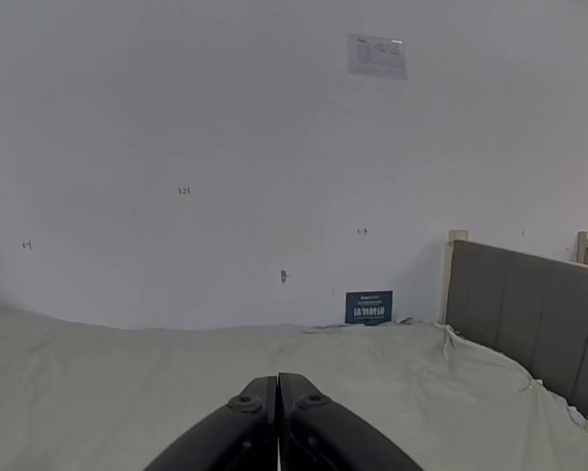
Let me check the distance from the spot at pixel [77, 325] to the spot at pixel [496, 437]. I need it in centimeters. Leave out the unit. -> 123.8
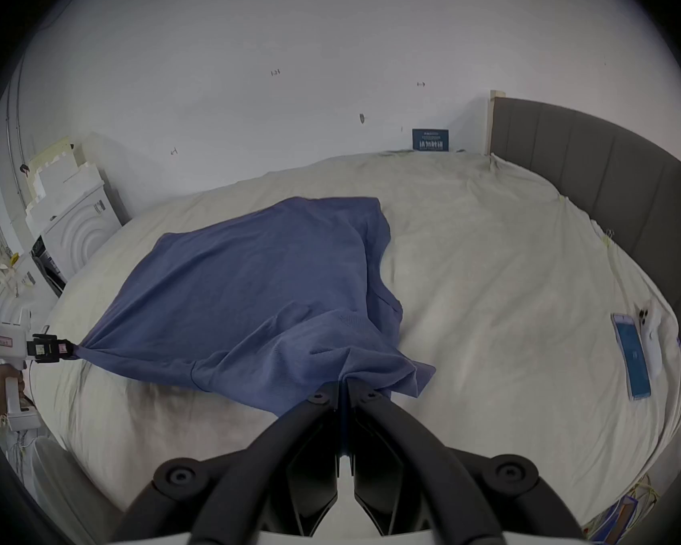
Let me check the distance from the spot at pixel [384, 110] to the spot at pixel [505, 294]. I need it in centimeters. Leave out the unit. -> 92.9
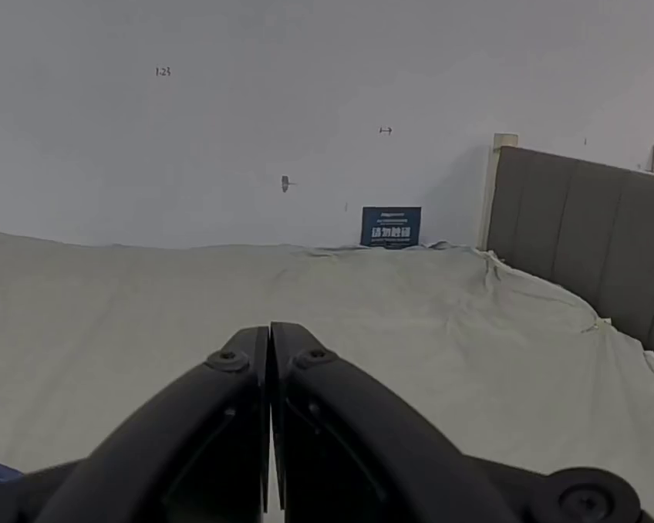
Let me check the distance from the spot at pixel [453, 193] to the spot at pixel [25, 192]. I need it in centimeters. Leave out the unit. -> 123.7
